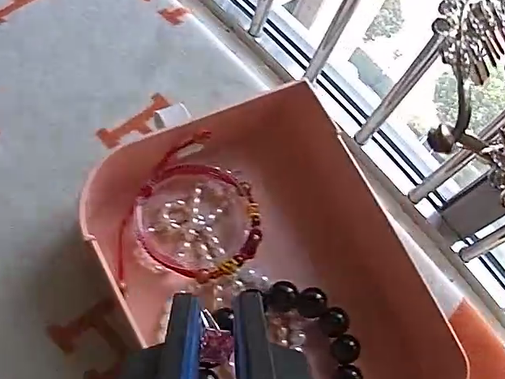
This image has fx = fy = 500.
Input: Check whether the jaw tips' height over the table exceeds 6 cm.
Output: yes
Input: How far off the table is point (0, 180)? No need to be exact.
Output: 0 cm
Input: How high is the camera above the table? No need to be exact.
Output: 26 cm
